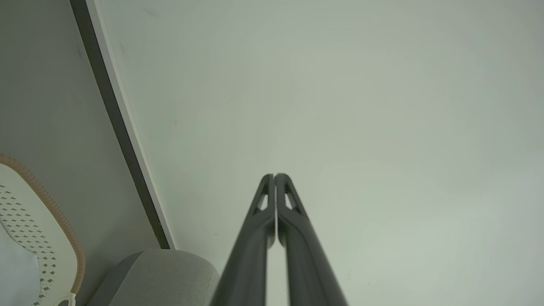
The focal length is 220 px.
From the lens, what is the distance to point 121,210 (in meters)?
0.700

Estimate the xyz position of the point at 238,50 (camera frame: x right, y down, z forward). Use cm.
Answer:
(-8.5, -25.9, 57.3)

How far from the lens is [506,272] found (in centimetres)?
98.2

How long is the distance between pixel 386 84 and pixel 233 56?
0.413m

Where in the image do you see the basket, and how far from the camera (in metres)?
[28,226], 0.346 metres

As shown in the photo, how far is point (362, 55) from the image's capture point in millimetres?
575

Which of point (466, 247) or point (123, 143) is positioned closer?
point (123, 143)

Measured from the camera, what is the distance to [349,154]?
708mm

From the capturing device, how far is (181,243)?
92.7 cm

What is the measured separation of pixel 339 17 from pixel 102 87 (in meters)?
0.649

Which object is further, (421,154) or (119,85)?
(421,154)

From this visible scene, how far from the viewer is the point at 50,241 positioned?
1.191 feet

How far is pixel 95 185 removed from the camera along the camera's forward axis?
598 millimetres

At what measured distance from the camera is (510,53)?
1.815 feet

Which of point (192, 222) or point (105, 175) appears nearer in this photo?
point (105, 175)

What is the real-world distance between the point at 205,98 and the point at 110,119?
0.301 m

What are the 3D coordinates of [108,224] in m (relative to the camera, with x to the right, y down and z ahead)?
(-0.489, 0.216, 0.642)

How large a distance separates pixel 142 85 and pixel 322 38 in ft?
1.624
